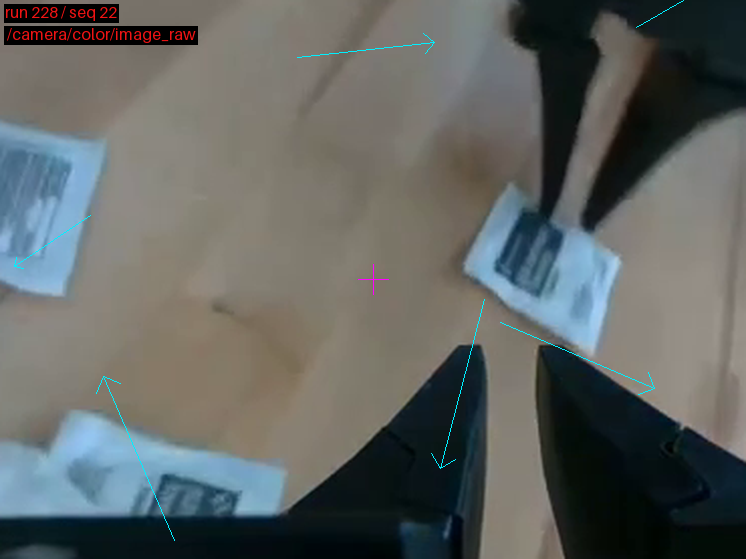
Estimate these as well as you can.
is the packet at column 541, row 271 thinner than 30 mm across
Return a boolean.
False
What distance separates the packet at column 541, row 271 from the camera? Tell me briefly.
245 mm from the camera.
